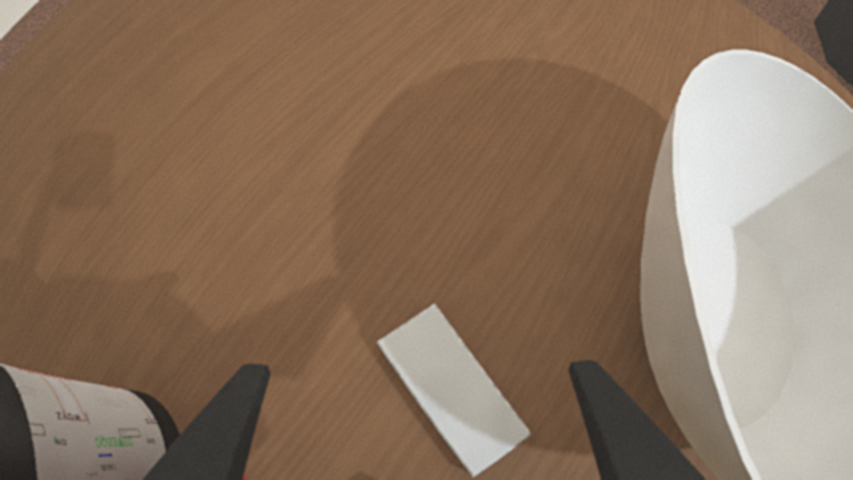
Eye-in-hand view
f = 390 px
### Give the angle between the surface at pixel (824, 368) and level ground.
60°

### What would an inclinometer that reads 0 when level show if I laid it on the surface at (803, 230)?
60°

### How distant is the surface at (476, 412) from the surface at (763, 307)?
17.0 cm

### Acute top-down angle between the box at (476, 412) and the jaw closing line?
56°

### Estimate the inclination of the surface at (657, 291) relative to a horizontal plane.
73°

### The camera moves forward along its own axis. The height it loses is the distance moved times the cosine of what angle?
23°

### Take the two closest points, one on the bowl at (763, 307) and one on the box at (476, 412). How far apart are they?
5.3 cm

